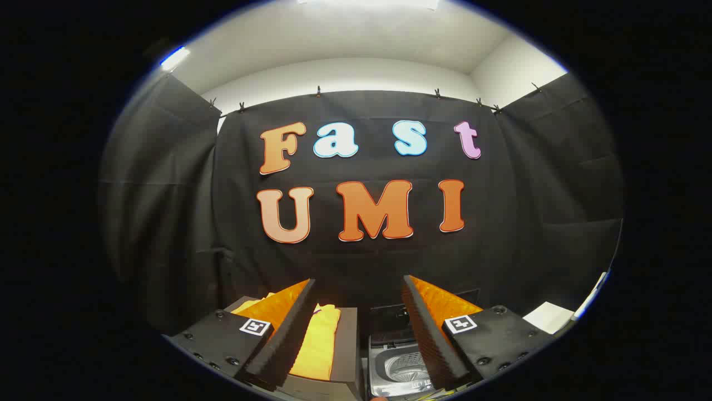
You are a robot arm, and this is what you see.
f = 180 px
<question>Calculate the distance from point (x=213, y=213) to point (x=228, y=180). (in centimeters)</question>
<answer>22 cm</answer>
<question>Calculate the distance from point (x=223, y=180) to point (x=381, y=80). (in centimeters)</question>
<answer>127 cm</answer>
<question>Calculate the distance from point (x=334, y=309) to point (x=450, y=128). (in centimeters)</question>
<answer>121 cm</answer>
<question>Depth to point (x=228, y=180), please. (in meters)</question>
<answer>0.77 m</answer>
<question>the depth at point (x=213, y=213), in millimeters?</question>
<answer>682 mm</answer>
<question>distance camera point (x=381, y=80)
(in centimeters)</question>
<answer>98 cm</answer>
